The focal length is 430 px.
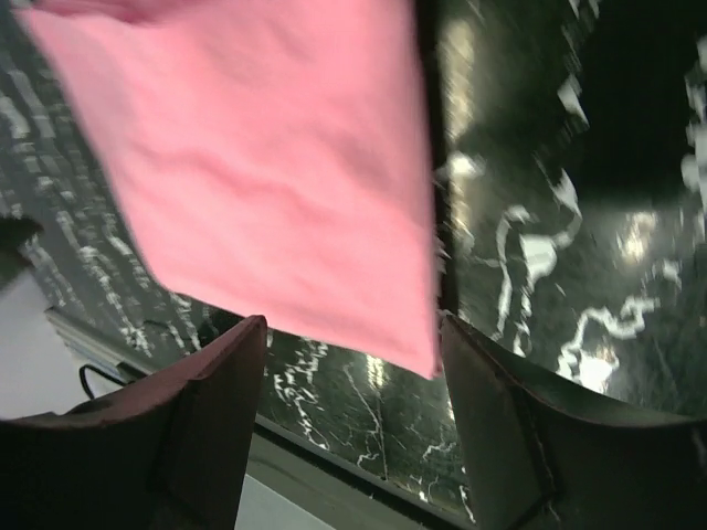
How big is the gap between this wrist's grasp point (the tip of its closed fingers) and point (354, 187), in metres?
0.075

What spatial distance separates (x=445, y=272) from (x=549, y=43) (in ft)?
0.346

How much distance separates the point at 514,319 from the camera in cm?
20.3

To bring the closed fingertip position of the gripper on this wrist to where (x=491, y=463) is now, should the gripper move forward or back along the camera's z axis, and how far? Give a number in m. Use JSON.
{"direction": "back", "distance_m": 0.051}

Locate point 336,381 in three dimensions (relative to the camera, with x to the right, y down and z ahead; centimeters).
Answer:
(-1.6, 8.3, 32.2)

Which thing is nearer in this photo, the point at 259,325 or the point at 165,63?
the point at 259,325

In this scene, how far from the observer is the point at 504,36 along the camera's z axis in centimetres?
14.3

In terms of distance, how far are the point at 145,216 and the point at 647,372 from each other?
31.1cm

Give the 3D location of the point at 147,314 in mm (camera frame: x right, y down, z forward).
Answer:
(-223, 47, 456)

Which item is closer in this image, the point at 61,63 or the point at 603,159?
the point at 603,159

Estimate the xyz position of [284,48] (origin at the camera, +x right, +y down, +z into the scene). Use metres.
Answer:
(-0.030, -0.091, 0.176)

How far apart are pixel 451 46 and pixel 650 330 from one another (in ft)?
0.440

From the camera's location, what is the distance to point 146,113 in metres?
0.240

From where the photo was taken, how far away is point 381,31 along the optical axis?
15.5 cm

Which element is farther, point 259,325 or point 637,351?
point 637,351

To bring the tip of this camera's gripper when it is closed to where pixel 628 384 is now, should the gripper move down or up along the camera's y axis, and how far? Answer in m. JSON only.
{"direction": "down", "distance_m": 0.032}

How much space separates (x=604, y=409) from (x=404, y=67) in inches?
5.22

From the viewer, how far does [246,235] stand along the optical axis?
25.9cm

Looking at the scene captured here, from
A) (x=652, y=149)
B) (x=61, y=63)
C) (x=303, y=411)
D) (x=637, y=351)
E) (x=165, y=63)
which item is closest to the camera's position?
(x=652, y=149)

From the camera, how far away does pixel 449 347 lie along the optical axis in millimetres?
141

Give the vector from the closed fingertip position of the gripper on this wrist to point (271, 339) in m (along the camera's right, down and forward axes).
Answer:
(-0.067, 0.036, 0.193)

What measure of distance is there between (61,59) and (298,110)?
0.171 metres

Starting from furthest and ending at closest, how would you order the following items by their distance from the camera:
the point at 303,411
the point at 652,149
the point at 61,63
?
the point at 303,411, the point at 61,63, the point at 652,149

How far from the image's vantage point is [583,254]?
0.169 meters

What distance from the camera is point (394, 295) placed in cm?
21.4

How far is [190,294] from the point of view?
0.329m

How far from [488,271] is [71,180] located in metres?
0.374
